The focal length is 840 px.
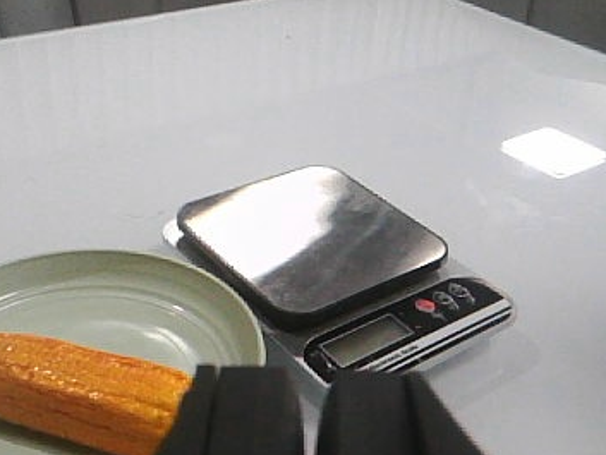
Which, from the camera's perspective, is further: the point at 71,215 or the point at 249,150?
the point at 249,150

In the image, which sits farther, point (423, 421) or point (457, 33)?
point (457, 33)

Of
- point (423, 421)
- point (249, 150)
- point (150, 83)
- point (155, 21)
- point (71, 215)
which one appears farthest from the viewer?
point (155, 21)

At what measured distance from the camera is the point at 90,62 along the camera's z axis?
882 millimetres

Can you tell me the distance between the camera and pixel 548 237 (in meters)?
0.63

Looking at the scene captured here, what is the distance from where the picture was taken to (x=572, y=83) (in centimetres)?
90.4

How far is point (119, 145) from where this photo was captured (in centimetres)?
72.7

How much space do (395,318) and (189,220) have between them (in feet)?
0.50

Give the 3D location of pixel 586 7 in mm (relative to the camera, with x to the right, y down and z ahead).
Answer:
(388, -301, 1156)

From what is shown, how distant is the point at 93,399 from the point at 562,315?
312 millimetres

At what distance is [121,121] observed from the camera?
766mm

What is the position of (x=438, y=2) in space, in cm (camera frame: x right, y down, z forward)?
(18.2, -30.1, 113.0)

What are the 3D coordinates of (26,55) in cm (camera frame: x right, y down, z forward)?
(-28.8, -17.9, 88.7)

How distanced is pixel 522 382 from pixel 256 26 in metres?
0.63

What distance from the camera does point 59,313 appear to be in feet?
1.67

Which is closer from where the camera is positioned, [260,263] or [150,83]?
[260,263]

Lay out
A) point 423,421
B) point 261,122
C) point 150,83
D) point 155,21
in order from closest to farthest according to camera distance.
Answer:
point 423,421 < point 261,122 < point 150,83 < point 155,21

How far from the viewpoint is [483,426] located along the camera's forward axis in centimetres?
46.2

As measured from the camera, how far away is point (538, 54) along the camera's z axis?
0.98 m

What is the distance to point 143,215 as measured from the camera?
0.63 metres

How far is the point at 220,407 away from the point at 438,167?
0.64 m

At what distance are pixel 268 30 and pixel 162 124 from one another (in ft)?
0.94

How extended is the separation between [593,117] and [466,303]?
398 mm
